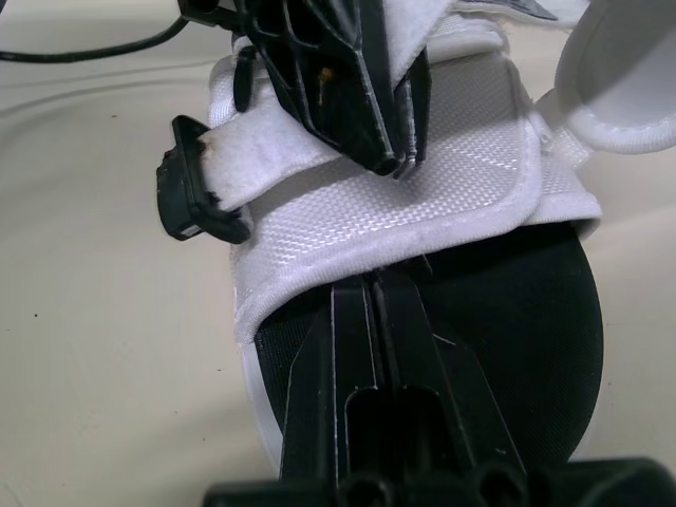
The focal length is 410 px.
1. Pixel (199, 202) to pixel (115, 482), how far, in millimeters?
Around 60 mm.
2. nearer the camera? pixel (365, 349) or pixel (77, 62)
Pixel (365, 349).
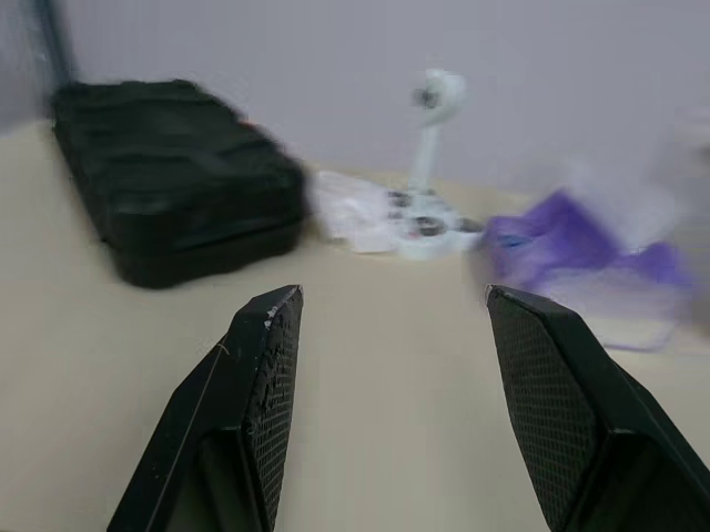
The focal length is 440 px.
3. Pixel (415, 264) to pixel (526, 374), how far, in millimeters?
Around 267 mm.
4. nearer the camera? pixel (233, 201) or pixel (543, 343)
Pixel (543, 343).
